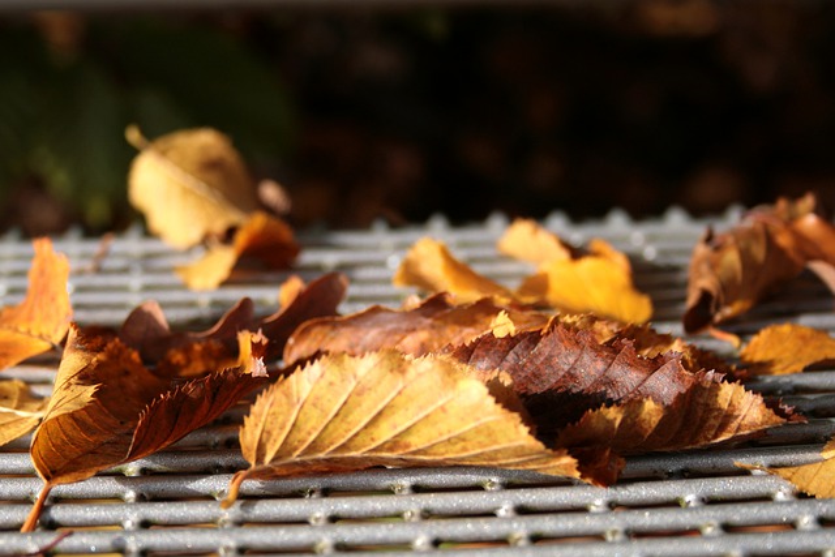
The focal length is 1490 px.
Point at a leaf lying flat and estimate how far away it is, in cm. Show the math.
Pixel: (384, 421)
Edge pixels: (245, 419), (572, 461)
Span in pixels = √((572 - 245)² + (461 - 419)²) = 330 px
Physical span ≈ 7.0 cm
Distance from the camera = focal length · physical span / span in pixels = 1490 · 7.0 / 330 = 31.6 cm
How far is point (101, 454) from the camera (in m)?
0.329
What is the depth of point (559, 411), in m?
0.329
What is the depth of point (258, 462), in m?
0.320
